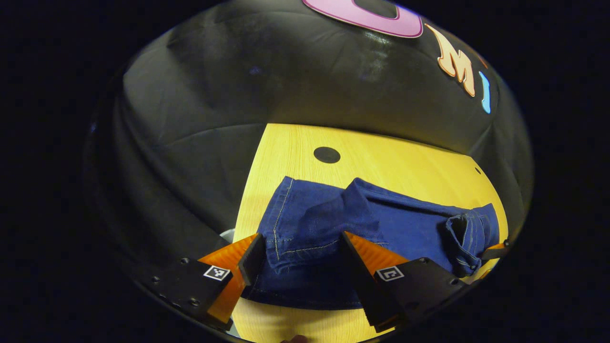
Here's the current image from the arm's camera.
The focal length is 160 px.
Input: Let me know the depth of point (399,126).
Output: 37.2 cm
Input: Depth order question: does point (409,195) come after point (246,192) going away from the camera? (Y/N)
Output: Y
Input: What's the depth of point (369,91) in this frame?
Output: 28.8 cm
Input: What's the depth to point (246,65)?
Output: 22.6 cm
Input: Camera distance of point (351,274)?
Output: 9.7 cm
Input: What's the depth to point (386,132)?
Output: 39.7 cm
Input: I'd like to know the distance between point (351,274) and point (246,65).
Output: 41.4 cm
